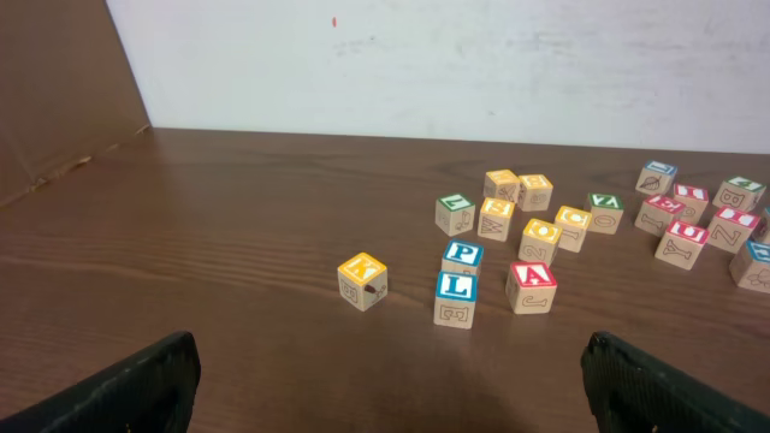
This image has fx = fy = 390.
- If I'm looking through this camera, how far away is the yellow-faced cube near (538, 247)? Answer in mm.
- 350 mm
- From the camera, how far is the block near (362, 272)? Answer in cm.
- 31.4 cm
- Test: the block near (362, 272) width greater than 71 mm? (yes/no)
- no
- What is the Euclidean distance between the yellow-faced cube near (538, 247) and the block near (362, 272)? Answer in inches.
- 6.3 in
